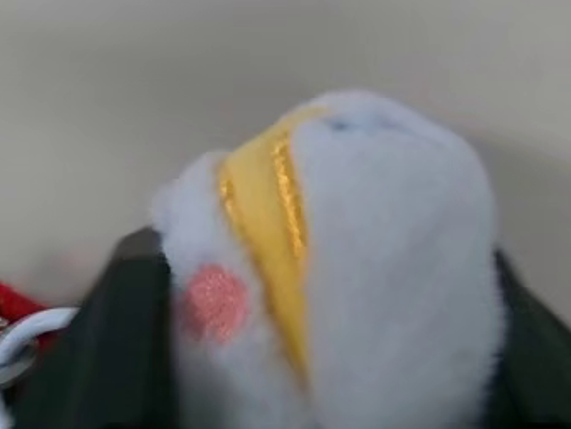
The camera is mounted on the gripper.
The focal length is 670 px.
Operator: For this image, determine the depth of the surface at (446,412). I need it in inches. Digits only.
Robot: 2.6
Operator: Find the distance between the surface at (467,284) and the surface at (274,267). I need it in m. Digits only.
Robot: 0.019
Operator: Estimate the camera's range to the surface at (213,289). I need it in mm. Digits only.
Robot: 70
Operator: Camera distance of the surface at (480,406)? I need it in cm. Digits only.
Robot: 6.6
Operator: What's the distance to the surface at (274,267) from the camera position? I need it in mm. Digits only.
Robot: 69
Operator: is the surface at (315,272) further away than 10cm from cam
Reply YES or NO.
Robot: NO
